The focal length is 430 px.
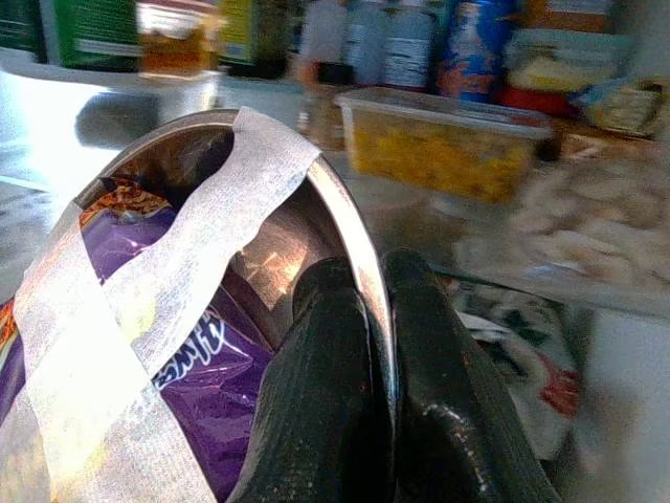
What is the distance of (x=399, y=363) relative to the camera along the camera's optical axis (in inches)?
2.59

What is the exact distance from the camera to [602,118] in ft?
1.006

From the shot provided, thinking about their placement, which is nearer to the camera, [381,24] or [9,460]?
[9,460]

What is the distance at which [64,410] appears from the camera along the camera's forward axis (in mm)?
107

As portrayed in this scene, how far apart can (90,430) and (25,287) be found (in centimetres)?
7.0

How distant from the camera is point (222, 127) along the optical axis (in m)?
0.127

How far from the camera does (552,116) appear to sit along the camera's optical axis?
1.169ft

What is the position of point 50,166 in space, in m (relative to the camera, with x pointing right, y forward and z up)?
(-0.238, 0.347, 0.066)

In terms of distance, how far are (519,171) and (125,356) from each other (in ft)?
0.938

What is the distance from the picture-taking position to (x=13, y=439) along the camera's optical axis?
116 millimetres

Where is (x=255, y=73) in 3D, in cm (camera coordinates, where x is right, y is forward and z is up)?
(-7.1, 36.9, 15.1)

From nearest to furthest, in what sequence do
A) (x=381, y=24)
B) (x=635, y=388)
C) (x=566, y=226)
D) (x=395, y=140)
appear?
(x=566, y=226) → (x=635, y=388) → (x=395, y=140) → (x=381, y=24)

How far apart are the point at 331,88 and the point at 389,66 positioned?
0.070 metres

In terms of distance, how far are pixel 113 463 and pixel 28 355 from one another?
0.051 m

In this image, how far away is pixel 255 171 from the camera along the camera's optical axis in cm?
10.8

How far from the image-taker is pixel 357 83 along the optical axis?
0.406m

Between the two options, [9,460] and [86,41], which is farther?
[86,41]

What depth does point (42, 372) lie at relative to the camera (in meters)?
0.116

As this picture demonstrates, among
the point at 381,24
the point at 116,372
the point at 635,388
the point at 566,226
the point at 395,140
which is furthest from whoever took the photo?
the point at 381,24

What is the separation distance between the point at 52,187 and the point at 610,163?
0.420m

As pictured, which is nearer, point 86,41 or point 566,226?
point 566,226

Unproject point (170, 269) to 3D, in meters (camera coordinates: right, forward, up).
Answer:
(-0.044, 0.110, -0.006)

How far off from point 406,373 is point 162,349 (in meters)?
0.066
